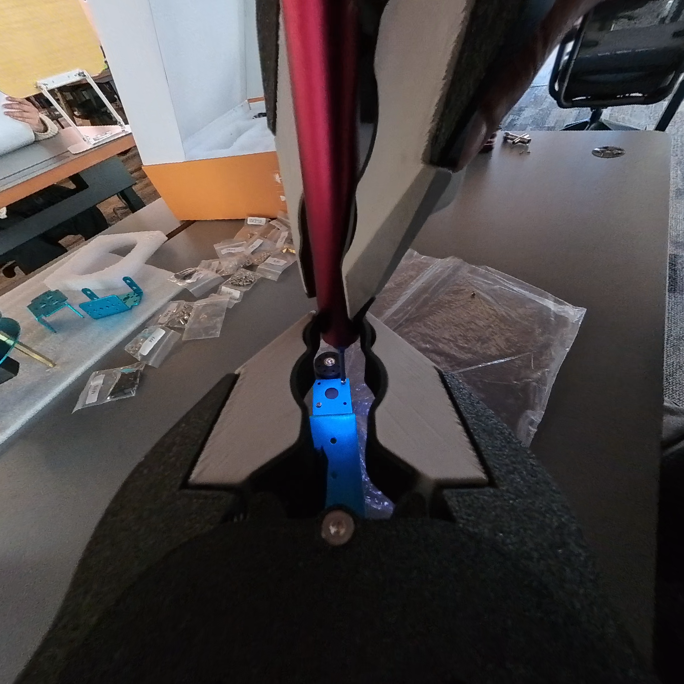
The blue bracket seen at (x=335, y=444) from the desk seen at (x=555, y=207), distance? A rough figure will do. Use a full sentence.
A string stretched from the blue bracket seen at (x=335, y=444) to the desk seen at (x=555, y=207) would measure 15 inches.
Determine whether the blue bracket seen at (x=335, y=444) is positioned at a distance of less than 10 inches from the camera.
Yes.
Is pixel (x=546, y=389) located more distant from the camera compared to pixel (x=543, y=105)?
No.
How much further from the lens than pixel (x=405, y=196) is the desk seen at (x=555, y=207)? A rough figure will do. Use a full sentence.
The difference in camera distance, the desk seen at (x=555, y=207) minus pixel (x=405, y=196), is 10 inches.
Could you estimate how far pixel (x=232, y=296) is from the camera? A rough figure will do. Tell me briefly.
The depth of pixel (x=232, y=296) is 13 inches.
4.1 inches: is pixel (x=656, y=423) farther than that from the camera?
Yes.
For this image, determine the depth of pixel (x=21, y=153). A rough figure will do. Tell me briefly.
Measured from the camera, pixel (x=21, y=153) is 42 inches away.
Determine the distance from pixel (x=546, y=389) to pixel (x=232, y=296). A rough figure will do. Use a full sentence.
The real-world distance between pixel (x=546, y=389) and pixel (x=232, y=296) is approximately 12 inches.
